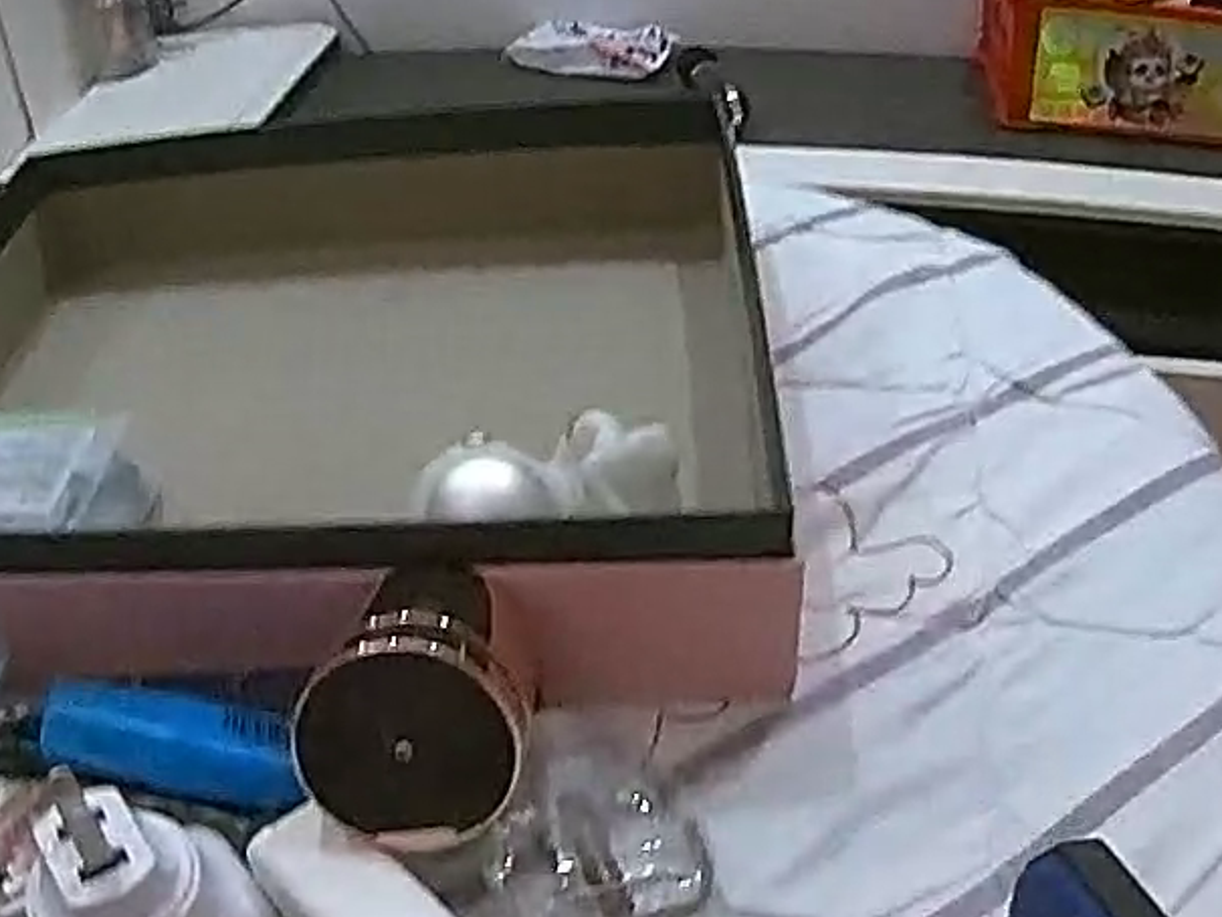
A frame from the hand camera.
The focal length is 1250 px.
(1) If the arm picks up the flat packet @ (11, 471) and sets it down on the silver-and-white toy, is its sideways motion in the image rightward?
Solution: yes
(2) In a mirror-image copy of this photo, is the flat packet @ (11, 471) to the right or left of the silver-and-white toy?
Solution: right
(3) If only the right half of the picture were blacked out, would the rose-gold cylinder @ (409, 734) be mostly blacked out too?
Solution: no
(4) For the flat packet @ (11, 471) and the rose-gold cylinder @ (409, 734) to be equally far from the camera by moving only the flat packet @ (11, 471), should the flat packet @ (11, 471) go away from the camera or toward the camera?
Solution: toward the camera
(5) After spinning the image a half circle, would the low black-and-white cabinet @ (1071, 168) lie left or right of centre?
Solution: left
